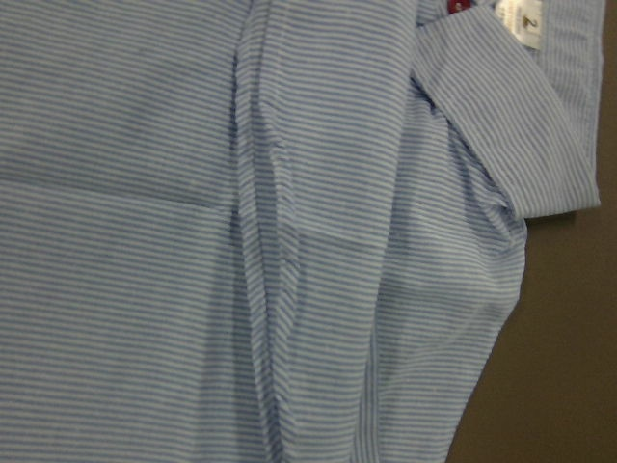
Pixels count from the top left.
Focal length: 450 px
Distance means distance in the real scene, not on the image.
The estimated distance from the spot at 579,444 to the spot at 470,182 is 13.5 centimetres.
In the comparison between the spot at 237,267 and the spot at 584,336, the closer to the camera is the spot at 237,267.
The real-world distance between the spot at 237,267 and the spot at 584,336 is approximately 17.0 centimetres.
From the viewpoint of this photo, the spot at 579,444 is 21.0 centimetres away.
Measured in 3D, the distance from the spot at 352,279 to the spot at 372,273 is 0.9 centimetres.
Along the camera's viewing axis, the spot at 116,169 is 16.9 centimetres out.
The distance between the lens and the spot at 470,182 is 20.4 centimetres.
